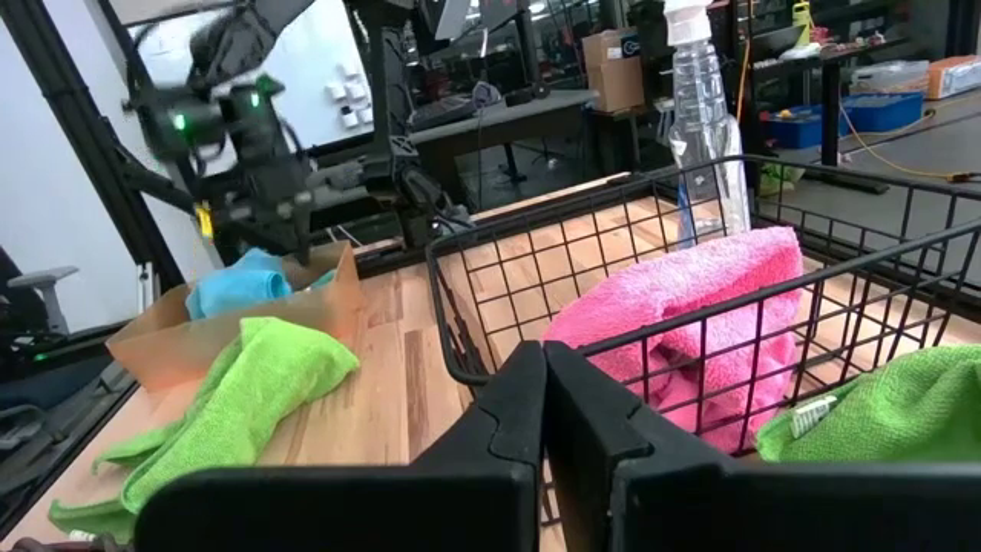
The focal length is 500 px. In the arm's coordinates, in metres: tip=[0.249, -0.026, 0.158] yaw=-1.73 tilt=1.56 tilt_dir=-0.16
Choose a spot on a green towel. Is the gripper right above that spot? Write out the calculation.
Green towel: pixel (284, 362)
Spot straight below the gripper: below the image
Offset right in the image ≈ -0.222 m
Offset up in the image ≈ 0.272 m
Image right, in the arm's axes = (cos(yaw), sin(yaw)) = (cos(-1.73), sin(-1.73)) = (-0.159, -0.987)
Image up, in the arm's axes = (-sin(yaw), cos(yaw)) = (0.987, -0.159)
Move = offset right * image right + offset up * image up = -0.222 * (-0.159, -0.987) + 0.272 * (0.987, -0.159) = (0.304, 0.176) m
New position = tip + move = (0.249, -0.026) + (0.304, 0.176) = (0.553, 0.150) m
Distance to move = sqrt(0.304^2 + 0.176^2) = 0.351 m
Lined up (within 0.02 m)? 0.351 >= 0.02, so no
